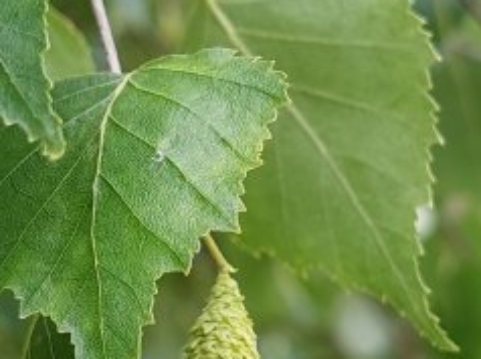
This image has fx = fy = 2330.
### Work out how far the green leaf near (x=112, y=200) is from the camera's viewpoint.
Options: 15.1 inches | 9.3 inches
9.3 inches

